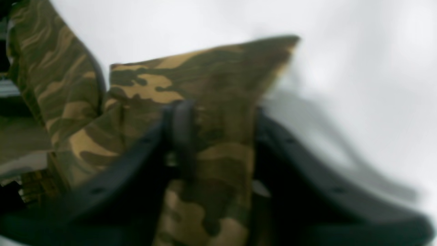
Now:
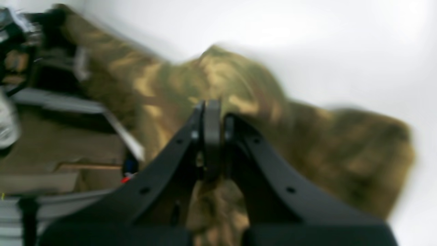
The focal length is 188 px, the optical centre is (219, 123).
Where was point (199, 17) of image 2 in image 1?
out of view
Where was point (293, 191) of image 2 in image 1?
on the gripper
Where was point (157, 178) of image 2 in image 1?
on the gripper
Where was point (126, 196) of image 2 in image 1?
on the gripper
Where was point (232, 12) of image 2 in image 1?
out of view
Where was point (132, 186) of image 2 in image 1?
on the gripper
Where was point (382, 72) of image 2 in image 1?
out of view
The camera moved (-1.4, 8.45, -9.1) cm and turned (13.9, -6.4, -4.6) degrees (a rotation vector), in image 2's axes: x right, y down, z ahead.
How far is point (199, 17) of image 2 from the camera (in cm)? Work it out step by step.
In image 1: out of view, so can't triangulate
Depth ≈ 27.9 cm
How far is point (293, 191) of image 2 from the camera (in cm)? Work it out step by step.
In image 1: it moves with the camera, so can't triangulate
Depth ≈ 5.7 cm
